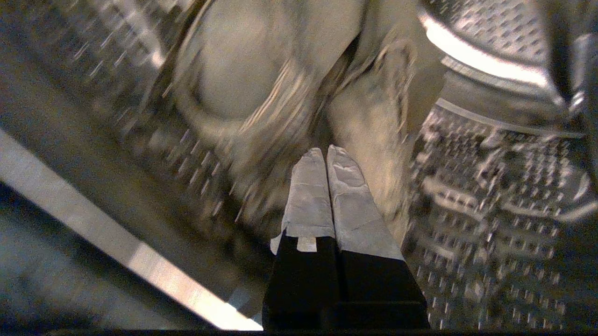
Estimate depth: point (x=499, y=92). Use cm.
~35.8 centimetres.
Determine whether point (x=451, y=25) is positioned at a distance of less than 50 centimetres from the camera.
Yes.
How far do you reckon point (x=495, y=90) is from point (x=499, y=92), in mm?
~5 millimetres.
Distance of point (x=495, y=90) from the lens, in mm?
~358 millimetres.
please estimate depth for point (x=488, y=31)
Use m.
~0.343 metres.
